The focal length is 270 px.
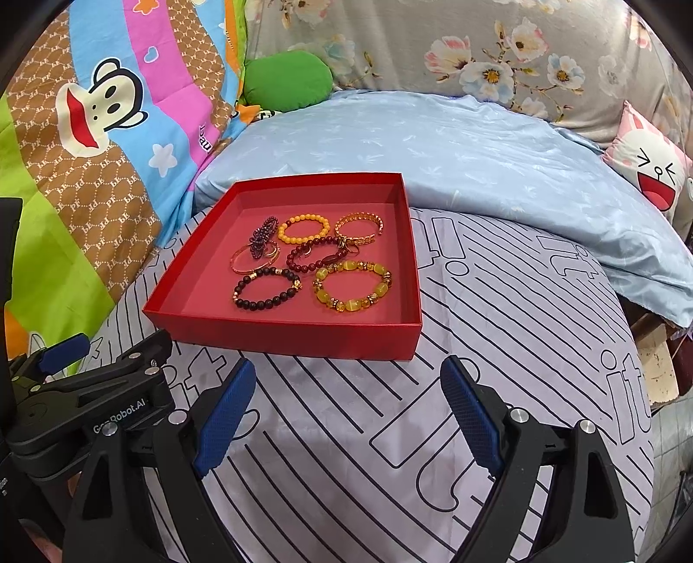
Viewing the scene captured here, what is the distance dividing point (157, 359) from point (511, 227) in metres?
0.403

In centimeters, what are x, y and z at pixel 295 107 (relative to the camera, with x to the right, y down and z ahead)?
(-18.0, -63.5, 75.7)

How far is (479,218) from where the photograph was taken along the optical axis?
324mm

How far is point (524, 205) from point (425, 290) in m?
0.221

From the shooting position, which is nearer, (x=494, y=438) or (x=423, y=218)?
(x=494, y=438)

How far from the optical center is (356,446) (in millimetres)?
162

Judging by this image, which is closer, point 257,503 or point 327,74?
point 257,503

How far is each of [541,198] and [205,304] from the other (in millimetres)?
480

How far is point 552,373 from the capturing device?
0.176 meters

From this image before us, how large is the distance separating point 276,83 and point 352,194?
71.7 centimetres

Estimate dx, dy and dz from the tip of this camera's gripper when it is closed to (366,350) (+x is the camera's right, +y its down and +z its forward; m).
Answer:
(0.012, 0.006, 0.063)

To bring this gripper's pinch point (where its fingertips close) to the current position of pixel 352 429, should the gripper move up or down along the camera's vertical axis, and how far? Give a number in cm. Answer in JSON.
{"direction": "down", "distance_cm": 6.0}

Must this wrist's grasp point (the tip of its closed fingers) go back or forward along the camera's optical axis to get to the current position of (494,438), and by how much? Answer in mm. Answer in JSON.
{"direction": "back", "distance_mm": 66}

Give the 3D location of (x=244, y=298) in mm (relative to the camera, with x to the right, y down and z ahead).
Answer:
(-106, 7, 260)

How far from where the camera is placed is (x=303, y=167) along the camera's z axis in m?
0.378

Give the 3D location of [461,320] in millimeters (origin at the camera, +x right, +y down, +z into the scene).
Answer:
(101, 26, 223)

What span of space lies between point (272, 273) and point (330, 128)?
0.437 m

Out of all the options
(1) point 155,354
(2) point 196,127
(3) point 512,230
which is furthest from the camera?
(2) point 196,127

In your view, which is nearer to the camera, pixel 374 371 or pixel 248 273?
pixel 374 371

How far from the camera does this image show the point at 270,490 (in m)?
0.142

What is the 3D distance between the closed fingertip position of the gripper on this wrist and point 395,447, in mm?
82

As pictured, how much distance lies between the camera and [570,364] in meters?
0.177

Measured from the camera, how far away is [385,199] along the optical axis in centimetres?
35.1

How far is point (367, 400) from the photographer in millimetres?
184

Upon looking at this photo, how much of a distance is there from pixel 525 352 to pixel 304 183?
331 mm

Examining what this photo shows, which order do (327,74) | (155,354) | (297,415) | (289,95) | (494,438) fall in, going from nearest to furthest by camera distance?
(494,438)
(155,354)
(297,415)
(289,95)
(327,74)

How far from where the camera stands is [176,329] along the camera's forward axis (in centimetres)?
20.5
